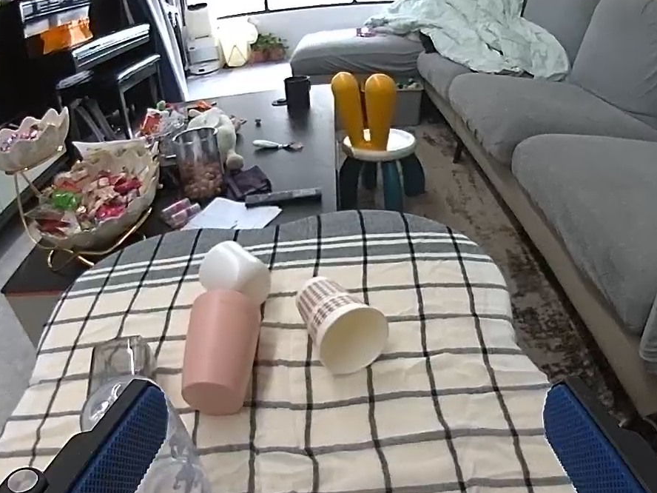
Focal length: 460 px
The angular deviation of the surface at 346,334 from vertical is 8°.
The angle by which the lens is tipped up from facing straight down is 56°.
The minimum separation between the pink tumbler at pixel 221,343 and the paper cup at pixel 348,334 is 1.7in.
